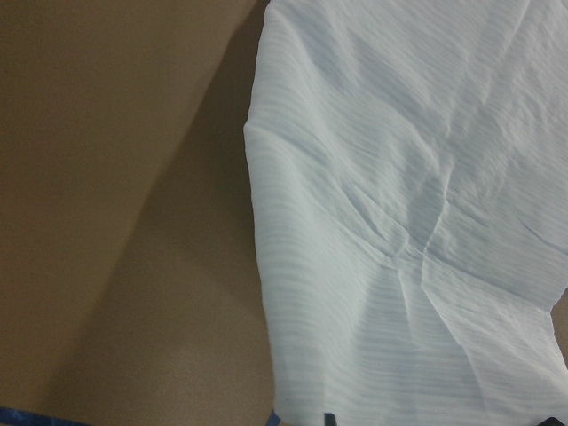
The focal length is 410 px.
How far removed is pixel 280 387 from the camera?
0.517 ft

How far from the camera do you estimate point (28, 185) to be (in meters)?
0.228

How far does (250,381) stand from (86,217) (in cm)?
15.3

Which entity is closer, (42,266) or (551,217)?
(42,266)

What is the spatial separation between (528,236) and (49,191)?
363 mm

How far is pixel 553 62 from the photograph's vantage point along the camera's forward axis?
34.3 centimetres

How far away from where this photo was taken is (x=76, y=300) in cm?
24.3

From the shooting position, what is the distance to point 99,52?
0.232 metres

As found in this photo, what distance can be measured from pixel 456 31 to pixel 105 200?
0.275 metres

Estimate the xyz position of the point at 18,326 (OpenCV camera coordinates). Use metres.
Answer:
(-0.152, 0.063, 0.234)

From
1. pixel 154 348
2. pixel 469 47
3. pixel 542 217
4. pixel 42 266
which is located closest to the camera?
pixel 42 266

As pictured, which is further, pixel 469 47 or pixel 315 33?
pixel 469 47

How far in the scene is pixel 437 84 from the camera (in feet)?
1.004

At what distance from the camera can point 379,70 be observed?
11.27 inches

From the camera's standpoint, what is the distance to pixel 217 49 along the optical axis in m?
0.254

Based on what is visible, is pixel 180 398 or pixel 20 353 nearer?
pixel 20 353

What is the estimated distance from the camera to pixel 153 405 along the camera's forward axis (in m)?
0.266

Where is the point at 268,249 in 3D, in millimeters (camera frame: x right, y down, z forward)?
(-7, 15, 182)

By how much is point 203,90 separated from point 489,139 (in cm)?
22.6

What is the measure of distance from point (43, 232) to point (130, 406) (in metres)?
0.122

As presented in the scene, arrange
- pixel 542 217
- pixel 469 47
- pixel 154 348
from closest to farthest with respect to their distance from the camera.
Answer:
pixel 154 348
pixel 469 47
pixel 542 217

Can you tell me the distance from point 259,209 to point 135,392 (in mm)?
157

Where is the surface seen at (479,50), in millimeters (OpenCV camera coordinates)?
(150, -127, 317)
